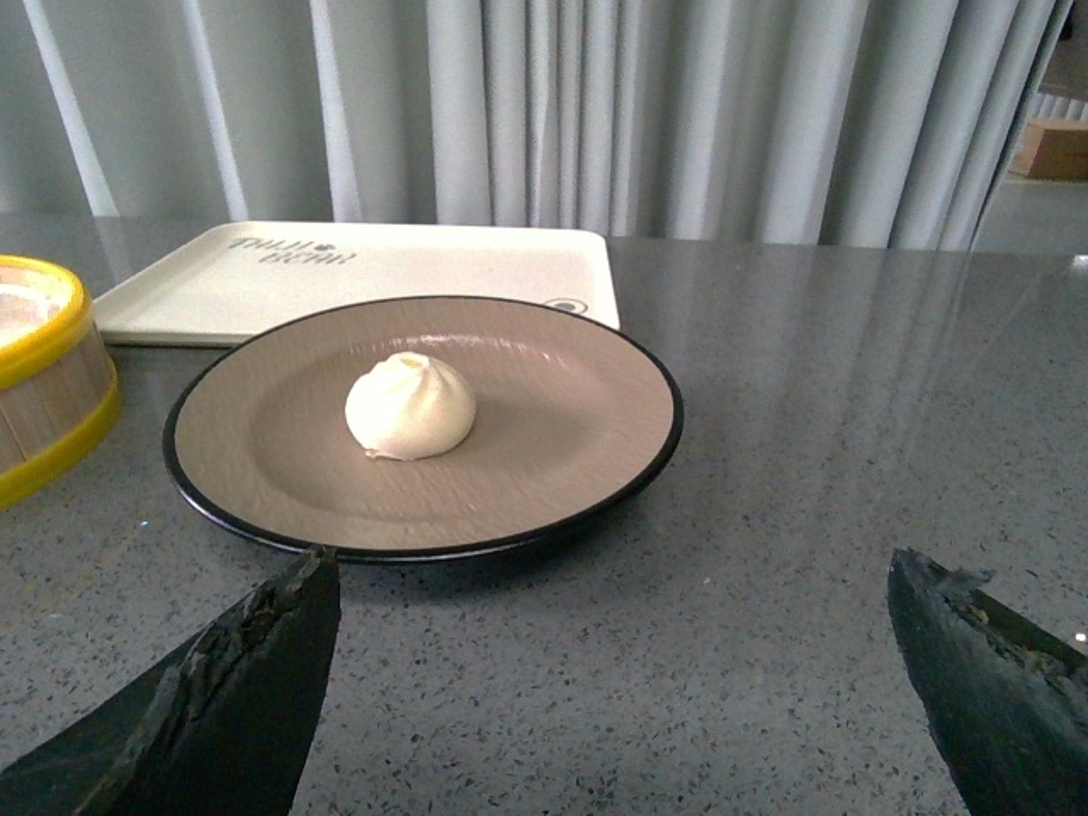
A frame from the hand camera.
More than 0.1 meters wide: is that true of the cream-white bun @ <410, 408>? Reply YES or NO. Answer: NO
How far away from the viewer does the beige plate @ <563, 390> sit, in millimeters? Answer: Approximately 347 millimeters
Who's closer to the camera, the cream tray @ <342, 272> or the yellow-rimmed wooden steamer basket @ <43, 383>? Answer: The yellow-rimmed wooden steamer basket
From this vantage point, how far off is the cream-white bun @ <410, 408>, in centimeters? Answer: Approximately 28.7 centimeters
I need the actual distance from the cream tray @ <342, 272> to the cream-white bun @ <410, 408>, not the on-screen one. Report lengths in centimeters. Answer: Approximately 34.0 centimeters
